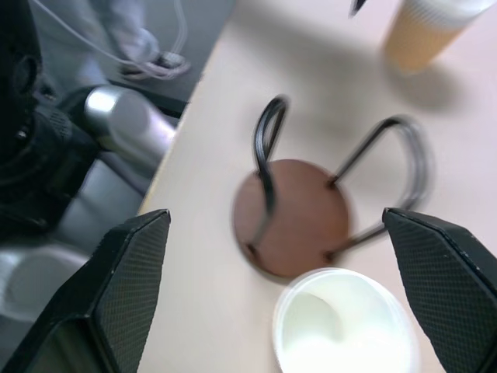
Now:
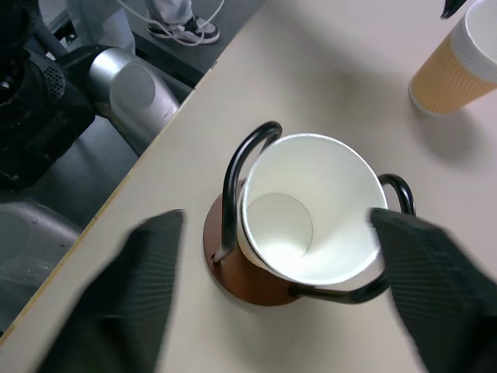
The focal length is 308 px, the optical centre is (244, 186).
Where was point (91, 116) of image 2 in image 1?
[95, 152]
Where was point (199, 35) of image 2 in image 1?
[170, 67]
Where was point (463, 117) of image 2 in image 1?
[439, 69]
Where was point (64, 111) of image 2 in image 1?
[74, 150]
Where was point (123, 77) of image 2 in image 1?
[118, 108]
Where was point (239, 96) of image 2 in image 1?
[235, 95]
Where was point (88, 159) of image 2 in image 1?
[90, 206]
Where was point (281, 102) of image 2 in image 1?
[274, 92]
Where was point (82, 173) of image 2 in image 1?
[88, 221]
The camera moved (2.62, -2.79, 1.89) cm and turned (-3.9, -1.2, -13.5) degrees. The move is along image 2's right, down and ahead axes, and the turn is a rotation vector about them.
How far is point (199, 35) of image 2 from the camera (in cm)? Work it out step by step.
In image 1: (170, 67)
Lens distortion: small
Corrected for the turn = (170, 67) rotated by (3.9, 1.2, 13.5) degrees = (208, 29)
Disparity in x = 208 - 199 = 9 px, too small to triangulate
Estimated depth ≈ 102.8 cm
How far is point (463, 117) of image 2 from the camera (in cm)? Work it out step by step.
In image 1: (439, 69)
Lens distortion: small
Corrected for the turn = (439, 69) rotated by (3.9, 1.2, 13.5) degrees = (478, 95)
Disparity in y = 95 - 117 = -22 px
Pixels from centre = 95 - 186 = -91 px
Depth = (focal length × move down - pixels from centre × move ahead) / disparity = (308 × (-2.79) - (-91) × 1.89) / (-22) = (-859.32 - (-171.99)) / (-22) = -687.33 / (-22) = 31.2 cm
